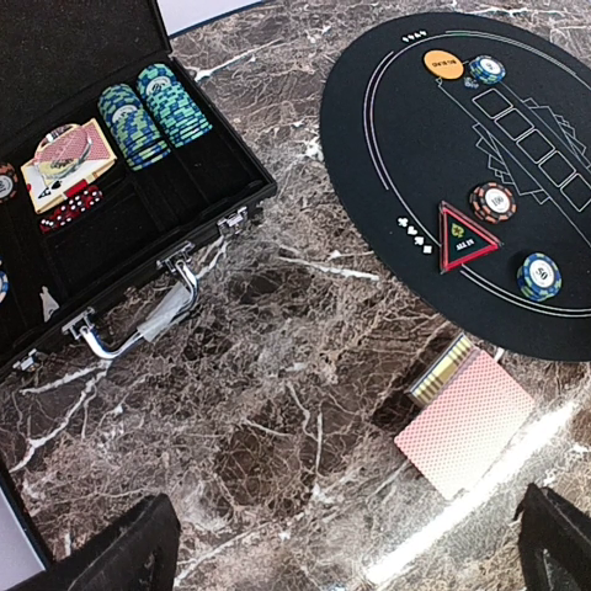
the 3d offset from hand to the black case at (38,60) in hand frame
Answer: 28.8 cm to the left, 17.5 cm up and 28.6 cm forward
In this wrist-cam shot, is the red-backed card deck at (457,437) right of the fingers?
Answer: Yes
Question for the scene: gripper goes 40 cm ahead in its facing direction — is the red-backed card deck at (457,437) still beyond it?
Answer: No
